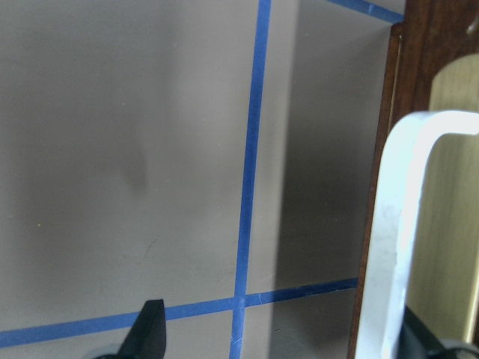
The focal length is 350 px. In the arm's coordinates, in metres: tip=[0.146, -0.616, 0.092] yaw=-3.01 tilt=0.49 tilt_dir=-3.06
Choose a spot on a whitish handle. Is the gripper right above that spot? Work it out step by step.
Whitish handle: pixel (397, 239)
Spot straight below the gripper: (195, 246)
Gap right in the image ≈ 0.020 m
Gap up in the image ≈ 0.042 m
Image right, in the arm's axes = (cos(yaw), sin(yaw)) = (cos(-3.01), sin(-3.01)) = (-0.991, -0.131)
Image up, in the arm's axes = (-sin(yaw), cos(yaw)) = (0.131, -0.991)
Move = gap right × image right + gap up × image up = 0.020 × (-0.991, -0.131) + 0.042 × (0.131, -0.991) = (-0.014, -0.044) m
New position = tip + move = (0.146, -0.616) + (-0.014, -0.044) = (0.132, -0.660) m
Length of the move = √((-0.014)² + (-0.044)²) = 0.046 m
Lined up (within 0.02 m)? 0.046 ≥ 0.02, so no
